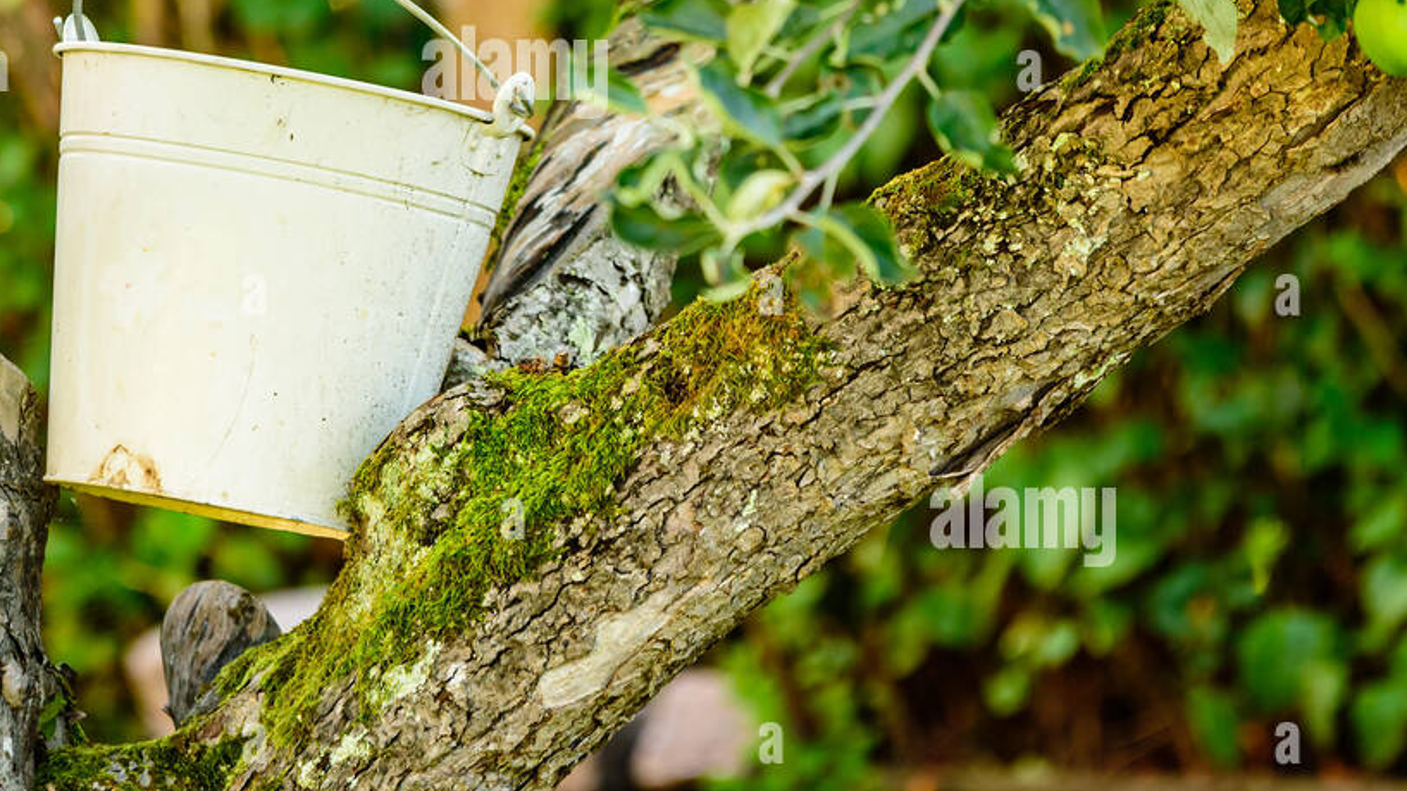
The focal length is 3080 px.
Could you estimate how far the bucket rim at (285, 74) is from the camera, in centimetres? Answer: The camera is 173.9 centimetres from the bucket rim at (285, 74).
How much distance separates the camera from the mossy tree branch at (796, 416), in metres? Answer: I'd say 1.663 metres.
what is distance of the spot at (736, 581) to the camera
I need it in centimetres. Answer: The spot at (736, 581) sits about 169.2 centimetres away.
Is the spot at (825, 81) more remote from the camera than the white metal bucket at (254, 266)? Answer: No.
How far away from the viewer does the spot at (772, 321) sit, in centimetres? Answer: Around 168.8 centimetres.
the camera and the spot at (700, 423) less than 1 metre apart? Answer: No.
